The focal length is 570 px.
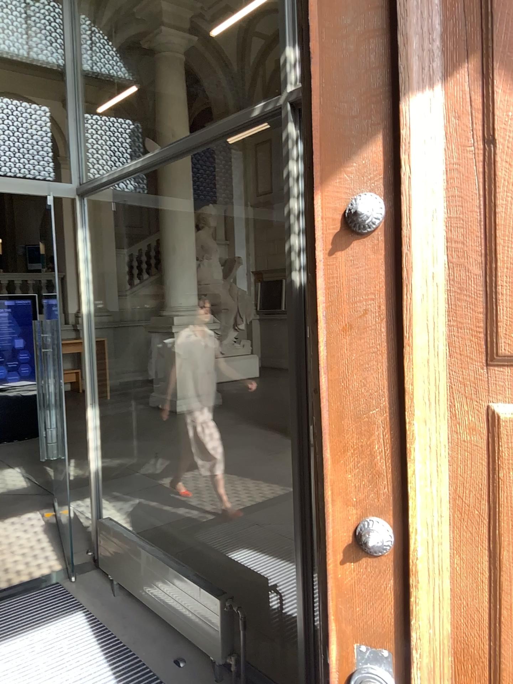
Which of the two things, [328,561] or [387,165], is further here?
[328,561]

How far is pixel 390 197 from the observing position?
0.88 m

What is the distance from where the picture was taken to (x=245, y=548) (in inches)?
148

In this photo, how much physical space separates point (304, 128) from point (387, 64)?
178 millimetres

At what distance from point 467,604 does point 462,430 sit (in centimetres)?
27

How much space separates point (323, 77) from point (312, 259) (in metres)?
0.29

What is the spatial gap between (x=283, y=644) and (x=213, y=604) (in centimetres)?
47

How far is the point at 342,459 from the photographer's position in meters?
0.94

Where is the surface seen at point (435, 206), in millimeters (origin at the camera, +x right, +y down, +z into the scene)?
(271, -194, 857)

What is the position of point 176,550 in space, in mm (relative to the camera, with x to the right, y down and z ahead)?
(-413, 1129, 2973)

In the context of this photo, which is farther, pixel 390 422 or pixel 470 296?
pixel 390 422

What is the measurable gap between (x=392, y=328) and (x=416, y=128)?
0.30 m

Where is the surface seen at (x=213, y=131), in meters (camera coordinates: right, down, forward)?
(-0.17, -0.84, 2.35)

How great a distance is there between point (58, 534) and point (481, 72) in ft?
13.4

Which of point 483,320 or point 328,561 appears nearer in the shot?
point 483,320

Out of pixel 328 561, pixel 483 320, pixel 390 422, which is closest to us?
pixel 483 320

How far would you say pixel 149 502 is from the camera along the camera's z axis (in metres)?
4.57

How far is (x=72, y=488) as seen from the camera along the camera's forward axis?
4961mm

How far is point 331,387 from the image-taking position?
3.08ft

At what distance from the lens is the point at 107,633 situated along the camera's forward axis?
2822mm

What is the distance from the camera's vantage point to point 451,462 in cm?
88

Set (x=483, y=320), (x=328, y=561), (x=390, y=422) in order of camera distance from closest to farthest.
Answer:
1. (x=483, y=320)
2. (x=390, y=422)
3. (x=328, y=561)

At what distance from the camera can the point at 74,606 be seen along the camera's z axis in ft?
10.1
